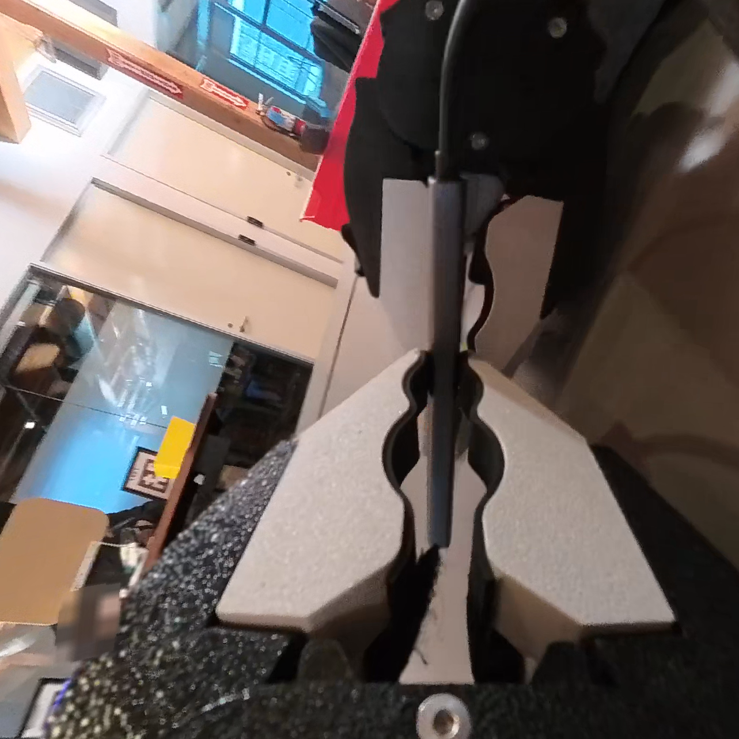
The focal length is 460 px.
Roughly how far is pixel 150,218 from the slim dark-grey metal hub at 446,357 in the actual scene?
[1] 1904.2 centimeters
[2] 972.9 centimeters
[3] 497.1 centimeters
3
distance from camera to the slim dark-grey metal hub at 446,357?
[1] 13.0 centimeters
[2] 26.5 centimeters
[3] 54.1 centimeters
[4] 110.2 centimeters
1
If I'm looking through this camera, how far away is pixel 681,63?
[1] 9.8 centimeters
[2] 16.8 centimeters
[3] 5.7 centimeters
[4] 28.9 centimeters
2
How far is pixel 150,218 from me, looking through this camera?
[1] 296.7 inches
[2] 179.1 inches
2
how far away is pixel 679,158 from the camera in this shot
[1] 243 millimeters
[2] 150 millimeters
2
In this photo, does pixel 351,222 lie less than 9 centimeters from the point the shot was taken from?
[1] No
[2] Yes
1
